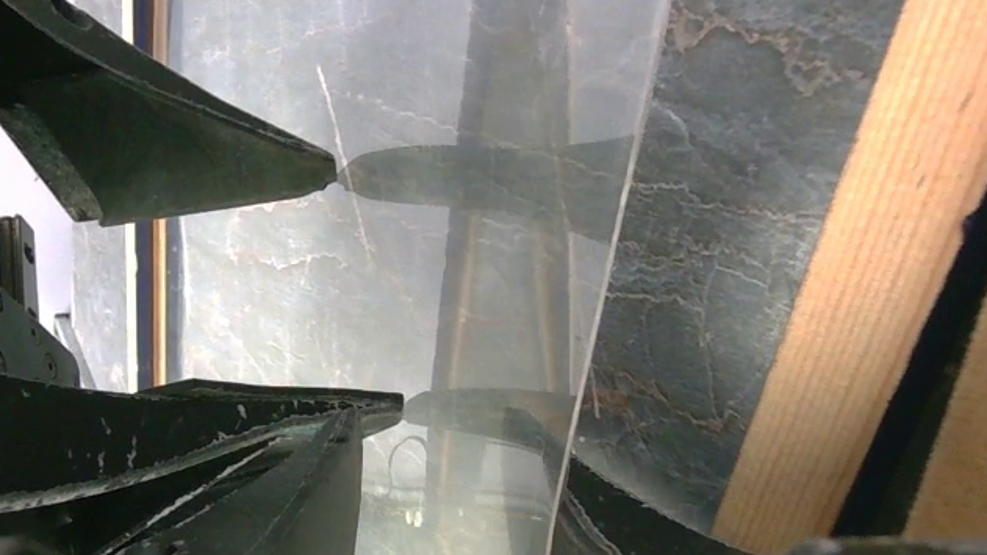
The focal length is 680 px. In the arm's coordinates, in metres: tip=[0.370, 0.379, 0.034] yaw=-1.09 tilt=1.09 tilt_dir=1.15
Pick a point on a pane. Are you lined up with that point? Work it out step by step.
Pane: at (410, 283)
Spot straight below the gripper: (432, 422)
Offset right in the picture ≈ -0.038 m
Offset up in the picture ≈ 0.030 m
Picture right, in the arm's axes = (cos(yaw), sin(yaw)) = (cos(-1.09), sin(-1.09)) = (0.462, -0.887)
Picture up, in the arm's axes = (-sin(yaw), cos(yaw)) = (0.887, 0.462)
Move = offset right × picture right + offset up × picture up = -0.038 × (0.462, -0.887) + 0.030 × (0.887, 0.462) = (0.009, 0.048) m
Goal = tip + move = (0.370, 0.379) + (0.009, 0.048) = (0.379, 0.427) m
Distance to move = √(0.009² + 0.048²) = 0.049 m
Lined up (within 0.02 m)? 0.049 ≥ 0.02, so no
